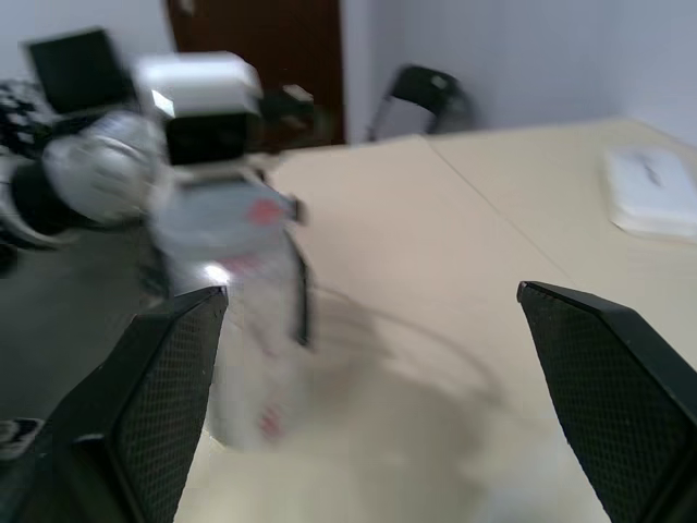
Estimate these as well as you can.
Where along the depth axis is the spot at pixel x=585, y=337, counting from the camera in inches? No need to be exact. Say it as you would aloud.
Three inches.
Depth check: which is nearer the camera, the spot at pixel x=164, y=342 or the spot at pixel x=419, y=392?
The spot at pixel x=164, y=342.
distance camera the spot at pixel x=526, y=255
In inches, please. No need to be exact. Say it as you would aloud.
Seventeen inches.
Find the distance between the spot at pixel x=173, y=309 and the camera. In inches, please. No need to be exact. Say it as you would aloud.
Three inches.
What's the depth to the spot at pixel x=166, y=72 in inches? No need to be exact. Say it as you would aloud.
Seven inches.
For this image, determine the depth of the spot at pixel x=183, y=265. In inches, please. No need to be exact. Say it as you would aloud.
Six inches.
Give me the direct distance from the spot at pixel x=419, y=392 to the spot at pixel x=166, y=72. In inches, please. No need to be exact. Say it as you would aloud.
Ten inches.
